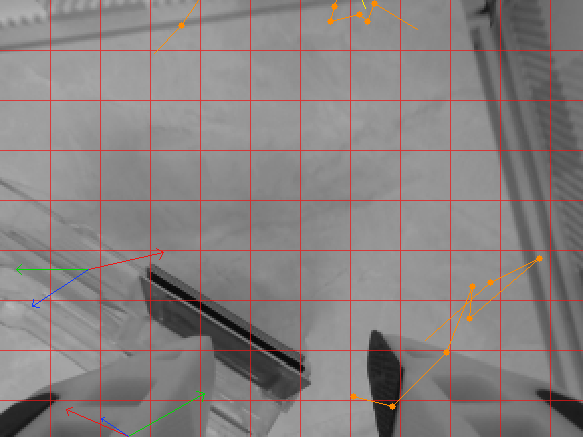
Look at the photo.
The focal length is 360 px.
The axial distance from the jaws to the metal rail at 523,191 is 20 centimetres.
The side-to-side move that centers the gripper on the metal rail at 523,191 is 19 centimetres right.
